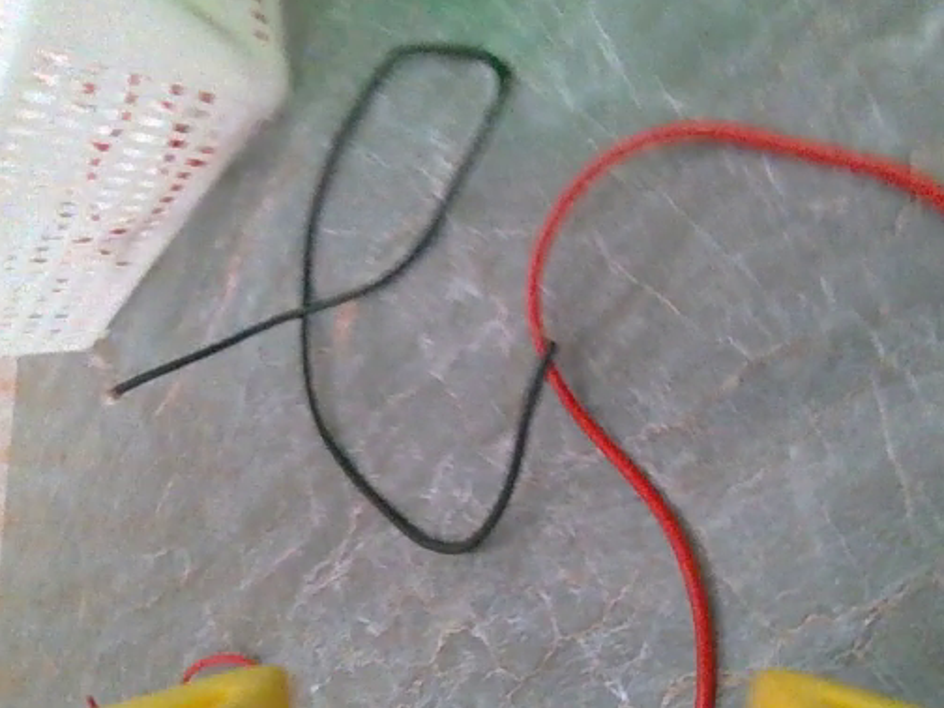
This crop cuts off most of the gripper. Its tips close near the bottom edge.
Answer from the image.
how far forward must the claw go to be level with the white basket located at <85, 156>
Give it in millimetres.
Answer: 259
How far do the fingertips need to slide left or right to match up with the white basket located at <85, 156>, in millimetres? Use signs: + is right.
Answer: -186
